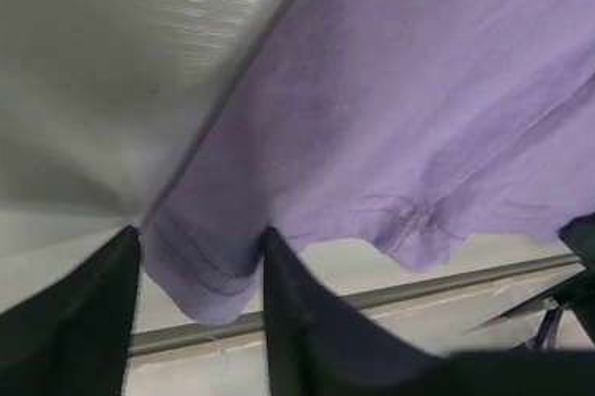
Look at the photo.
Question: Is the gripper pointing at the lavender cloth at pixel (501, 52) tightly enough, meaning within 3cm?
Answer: No.

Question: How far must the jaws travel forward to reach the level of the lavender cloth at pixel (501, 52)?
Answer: 2.7cm in the pointing direction.

